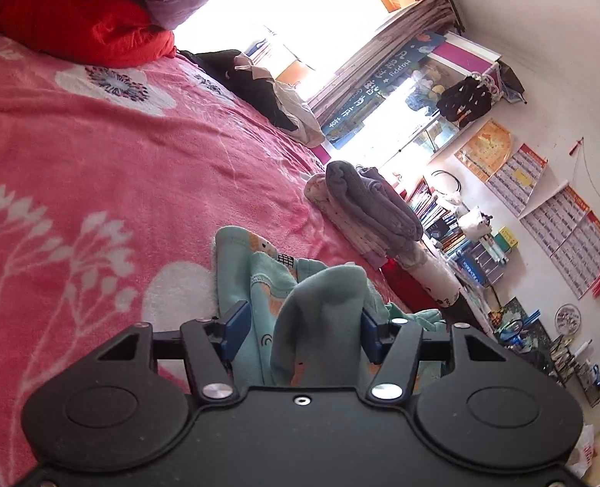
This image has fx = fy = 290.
Work out which of point x=496, y=79 and the small mint-green knit garment at x=263, y=292 is closer to the camera.
[A] point x=496, y=79
[B] the small mint-green knit garment at x=263, y=292
-> B
What's the z-distance of point x=156, y=218 from the camera?
[A] 21 centimetres
[B] 12 centimetres
[C] 38 centimetres
-> A
Which is the closer of the two, point x=514, y=311 or point x=436, y=207?
[A] point x=514, y=311
[B] point x=436, y=207
-> A
How far into the scene is point x=286, y=78, counting from the camera?
[A] 311 centimetres
[B] 210 centimetres
-> A
